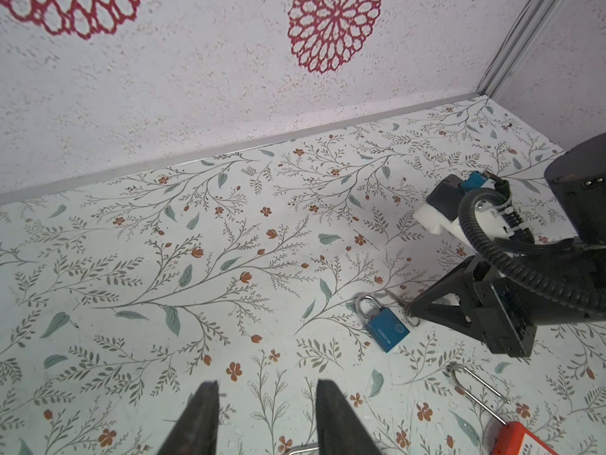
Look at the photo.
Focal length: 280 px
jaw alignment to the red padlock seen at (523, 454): 9.2 inches to the right, 7.5 inches down.
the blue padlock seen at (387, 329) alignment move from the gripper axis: 5.5 inches to the right, 5.6 inches down.
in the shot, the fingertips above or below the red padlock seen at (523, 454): Above.
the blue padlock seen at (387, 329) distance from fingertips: 10.5 inches.
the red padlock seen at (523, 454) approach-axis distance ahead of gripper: 3.1 inches.
